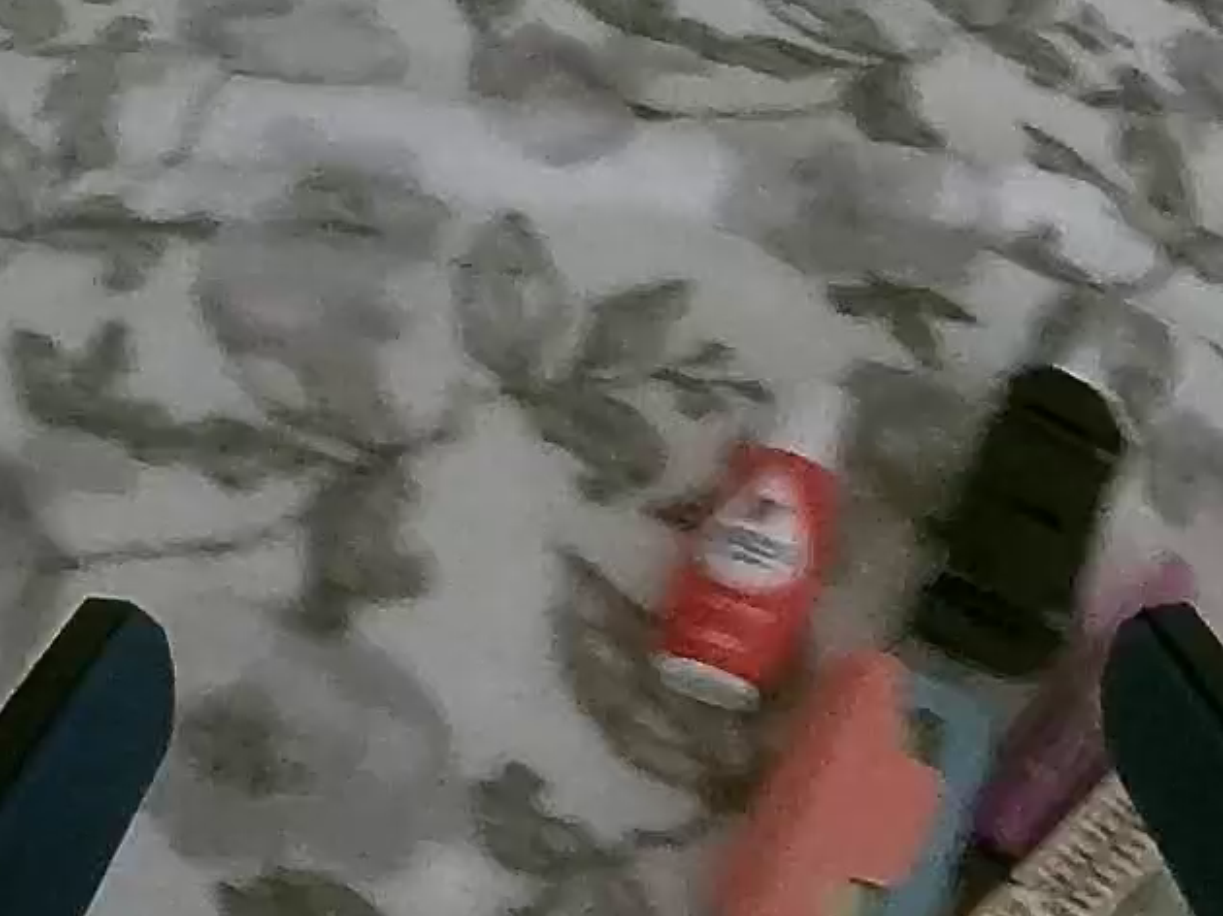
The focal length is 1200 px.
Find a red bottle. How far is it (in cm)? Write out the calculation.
Pixel: (758, 557)
Opposite edges: (701, 526), (827, 560)
Size in pixels = √((827 − 701)² + (560 − 526)²) = 131 px
Physical size ≈ 2.7 cm
Depth = focal length × physical size / size in pixels = 1200 × 2.7 / 131 = 24.7 cm
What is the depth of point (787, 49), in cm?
33.8
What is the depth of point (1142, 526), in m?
0.268
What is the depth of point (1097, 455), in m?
0.252
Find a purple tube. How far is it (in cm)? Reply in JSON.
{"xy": [1049, 759], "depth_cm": 22.3}
